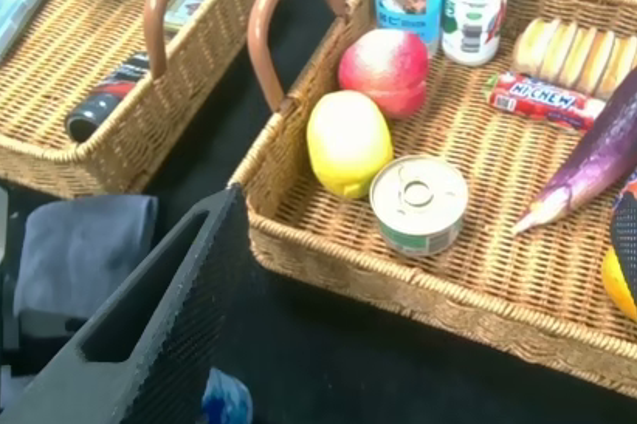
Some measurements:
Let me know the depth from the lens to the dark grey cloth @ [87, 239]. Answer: 14 inches or so.
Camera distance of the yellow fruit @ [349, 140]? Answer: 14 inches or so.
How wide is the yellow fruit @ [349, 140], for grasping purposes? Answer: Close to 2 inches.
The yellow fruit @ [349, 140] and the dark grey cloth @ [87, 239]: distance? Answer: The distance is about 8 inches.
